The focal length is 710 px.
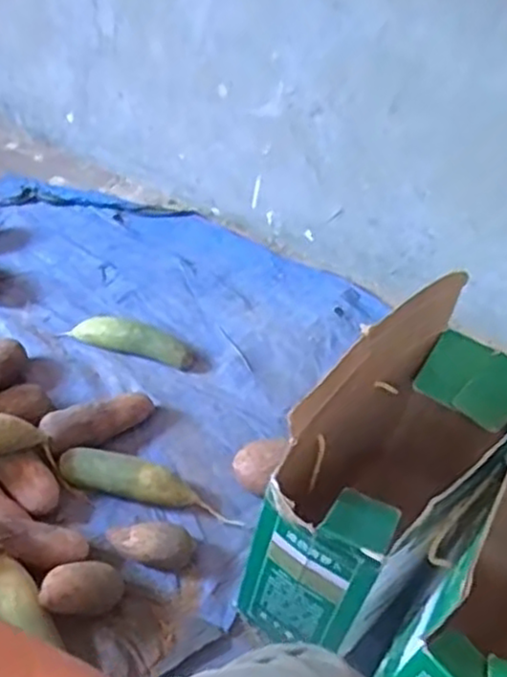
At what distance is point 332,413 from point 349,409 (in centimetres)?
6.7

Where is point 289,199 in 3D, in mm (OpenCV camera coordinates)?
(60, -249, 1364)

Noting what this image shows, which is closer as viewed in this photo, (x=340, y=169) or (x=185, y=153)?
(x=340, y=169)

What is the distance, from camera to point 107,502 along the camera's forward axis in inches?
37.07

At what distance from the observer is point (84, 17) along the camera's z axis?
132.9 centimetres

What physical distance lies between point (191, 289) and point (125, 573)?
56.4cm

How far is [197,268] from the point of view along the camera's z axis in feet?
4.362

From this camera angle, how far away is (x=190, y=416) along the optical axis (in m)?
1.092

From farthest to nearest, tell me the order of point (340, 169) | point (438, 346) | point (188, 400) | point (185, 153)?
point (185, 153) → point (340, 169) → point (188, 400) → point (438, 346)

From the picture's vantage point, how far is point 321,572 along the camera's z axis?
72.1cm

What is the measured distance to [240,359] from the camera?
118.3cm

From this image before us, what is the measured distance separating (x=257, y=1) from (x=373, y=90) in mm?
229

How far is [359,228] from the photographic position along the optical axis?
4.323 ft

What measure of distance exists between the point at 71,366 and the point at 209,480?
12.04 inches

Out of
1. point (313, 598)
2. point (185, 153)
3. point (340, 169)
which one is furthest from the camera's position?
point (185, 153)

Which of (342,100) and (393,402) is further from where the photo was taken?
(342,100)

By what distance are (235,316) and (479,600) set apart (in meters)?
0.589

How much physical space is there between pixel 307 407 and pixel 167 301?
25.18 inches

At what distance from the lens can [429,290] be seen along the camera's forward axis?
0.818 metres

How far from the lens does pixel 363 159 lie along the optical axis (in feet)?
4.068

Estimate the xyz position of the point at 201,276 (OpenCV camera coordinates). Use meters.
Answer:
(-0.098, -0.110, 1.320)

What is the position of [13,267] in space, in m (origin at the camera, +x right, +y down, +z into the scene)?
(-0.428, -0.125, 1.253)

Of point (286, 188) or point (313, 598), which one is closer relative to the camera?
point (313, 598)
